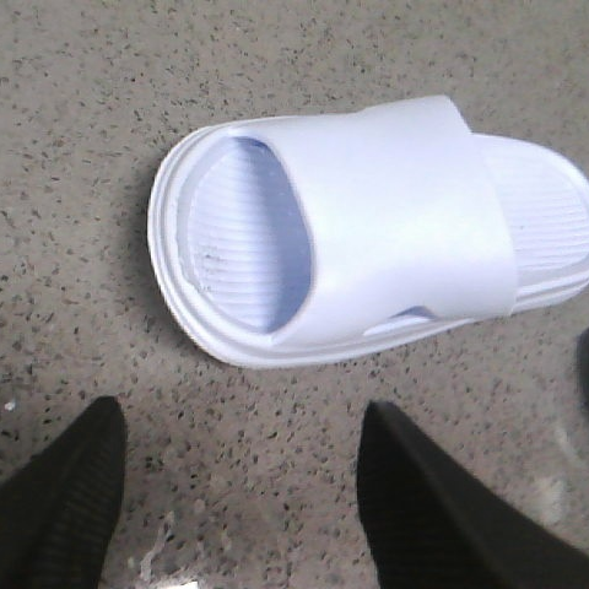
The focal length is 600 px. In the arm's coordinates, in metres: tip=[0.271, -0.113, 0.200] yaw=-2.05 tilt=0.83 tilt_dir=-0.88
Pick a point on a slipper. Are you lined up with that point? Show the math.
Slipper: pixel (325, 238)
Where the gripper would land if lowered straight down: (126, 469)
Gap right in the image ≈ 0.045 m
Gap up in the image ≈ 0.070 m
Image right, in the arm's axes = (cos(yaw), sin(yaw)) = (cos(-2.05), sin(-2.05)) = (-0.461, -0.887)
Image up, in the arm's axes = (-sin(yaw), cos(yaw)) = (0.887, -0.461)
Move = gap right * image right + gap up * image up = 0.045 * (-0.461, -0.887) + 0.070 * (0.887, -0.461) = (0.041, -0.072) m
Target = tip + move = (0.271, -0.113) + (0.041, -0.072) = (0.312, -0.185) m
Distance to move = sqrt(0.041^2 + (-0.072)^2) = 0.083 m
Lined up (within 0.02 m)? 0.083 >= 0.02, so no
